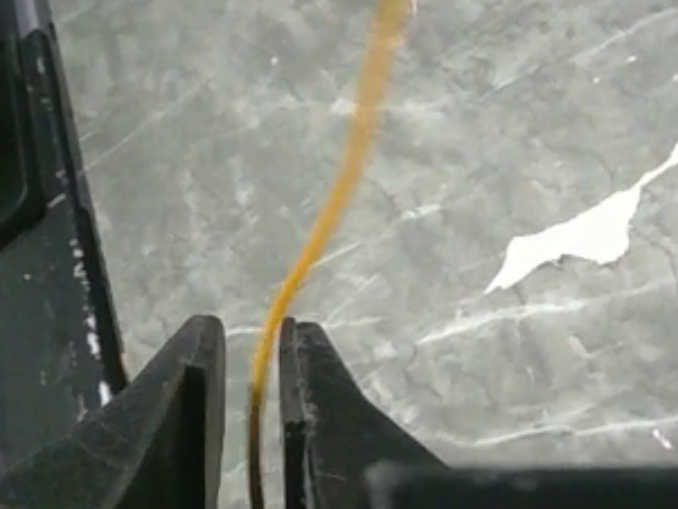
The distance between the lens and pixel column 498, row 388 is 21.7 cm.
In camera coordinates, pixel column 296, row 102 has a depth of 30.2 cm.
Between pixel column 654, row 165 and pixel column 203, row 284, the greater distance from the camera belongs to pixel column 203, row 284.
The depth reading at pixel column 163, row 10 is 37.3 cm.
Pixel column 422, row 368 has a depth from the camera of 23.0 cm.
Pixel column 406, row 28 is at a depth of 28.9 cm.
